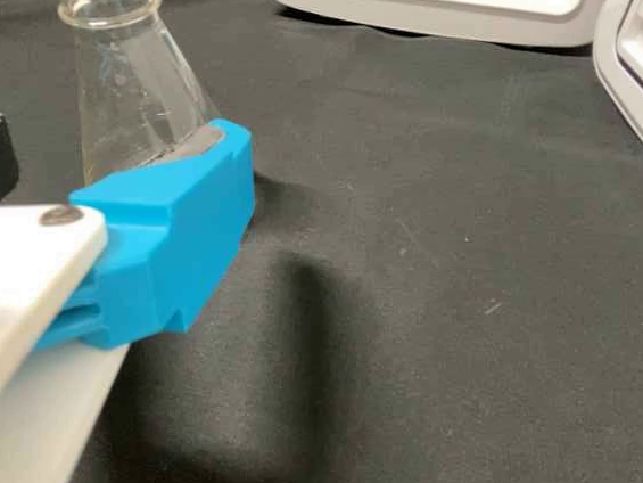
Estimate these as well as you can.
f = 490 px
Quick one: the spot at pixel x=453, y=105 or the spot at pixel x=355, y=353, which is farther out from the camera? the spot at pixel x=453, y=105
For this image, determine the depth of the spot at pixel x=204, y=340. 22 cm
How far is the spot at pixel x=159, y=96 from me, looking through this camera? 24 cm
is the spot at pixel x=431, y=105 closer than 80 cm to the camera yep
